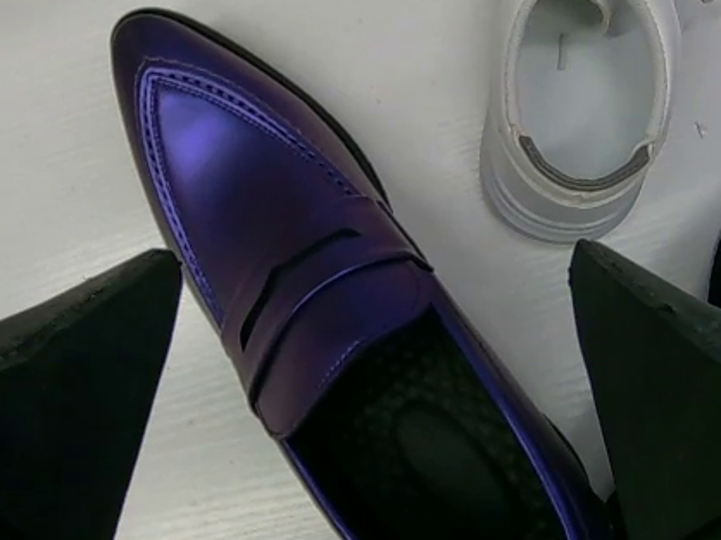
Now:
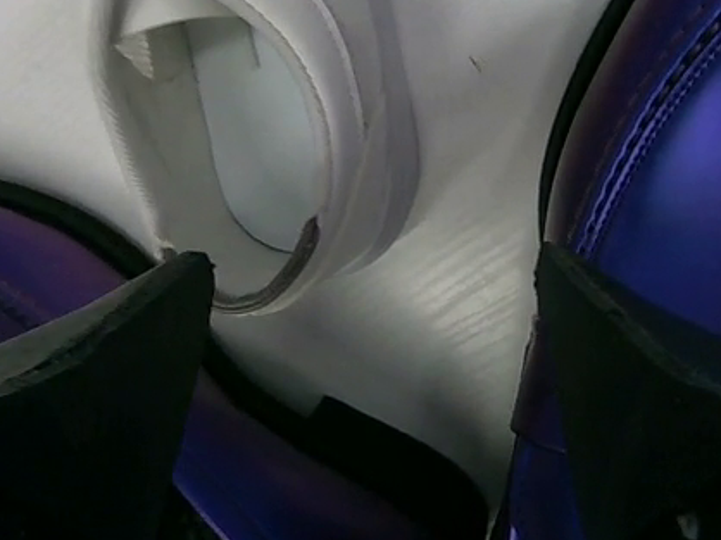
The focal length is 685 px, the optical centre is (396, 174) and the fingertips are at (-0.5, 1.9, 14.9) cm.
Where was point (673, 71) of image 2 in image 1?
out of view
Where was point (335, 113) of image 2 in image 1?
[670, 86]
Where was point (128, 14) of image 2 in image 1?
out of view
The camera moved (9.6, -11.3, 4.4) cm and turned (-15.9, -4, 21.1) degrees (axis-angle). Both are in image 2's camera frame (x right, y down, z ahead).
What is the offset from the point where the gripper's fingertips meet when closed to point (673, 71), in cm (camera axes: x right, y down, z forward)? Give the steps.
Match in image 1: out of view, so can't triangulate
Depth ≈ 16.6 cm
Right of the camera = (x - centre x) · depth / focal length = (673 - 396) · 16.6 / 685 = 6.7 cm
Down from the camera = (y - centre y) · depth / focal length = (71 - 174) · 16.6 / 685 = -2.5 cm
From the fingertips = (right, down, depth) - fingertips = (6.7, -2.5, 16.6) - (-0.5, 1.9, 14.9) = (7.2, -4.4, 1.7) cm
Is that point where the fingertips would close? no
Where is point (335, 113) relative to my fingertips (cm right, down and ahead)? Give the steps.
Match in image 1: (670, 86)
Lens distortion: small
With the camera's turn undone = (670, 86) rotated by (15.9, 4, -21.1) degrees = (663, -241)
Disparity in y = -241 - 113 = -354 px
Pixels from centre = -241 - 174 = -415 px
Depth = (focal length · move down - pixels from centre · move ahead) / disparity = (685 · (-11.3) - (-415) · 4.4) / (-354) = (-7740.5 - (-1826)) / (-354) = -5914.5 / (-354) = 16.7 cm
Right of the camera = (x - centre x) · depth / focal length = (335 - 396) · 16.7 / 685 = -1.5 cm
Down from the camera = (y - centre y) · depth / focal length = (113 - 174) · 16.7 / 685 = -1.5 cm
From the fingertips = (right, down, depth) - fingertips = (-1.5, -1.5, 16.7) - (-0.5, 1.9, 14.9) = (-1.0, -3.4, 1.8) cm
Is that point where the fingertips would close? no
